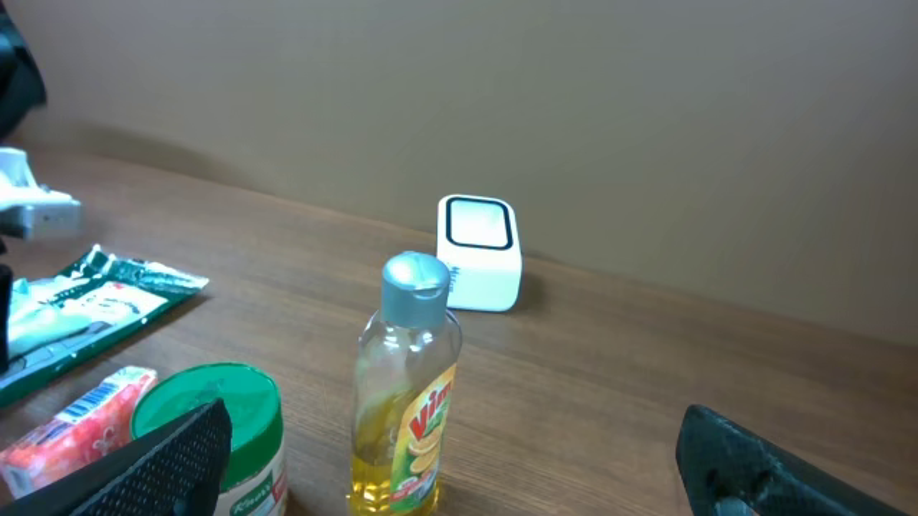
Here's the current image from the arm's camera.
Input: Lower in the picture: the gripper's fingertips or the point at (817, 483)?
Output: The point at (817, 483)
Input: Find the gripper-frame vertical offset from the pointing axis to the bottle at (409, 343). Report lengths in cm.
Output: down 5.2
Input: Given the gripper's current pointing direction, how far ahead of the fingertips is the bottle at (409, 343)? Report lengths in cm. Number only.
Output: 10.3
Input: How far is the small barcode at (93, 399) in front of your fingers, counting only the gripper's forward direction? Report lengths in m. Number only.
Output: 0.125
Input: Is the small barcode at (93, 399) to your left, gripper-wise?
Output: Yes
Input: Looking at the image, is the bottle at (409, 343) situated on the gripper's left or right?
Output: left
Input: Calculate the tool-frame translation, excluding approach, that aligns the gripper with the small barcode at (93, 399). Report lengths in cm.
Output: left 19.9, then down 10.6
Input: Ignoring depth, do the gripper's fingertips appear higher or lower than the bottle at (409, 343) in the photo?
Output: Lower
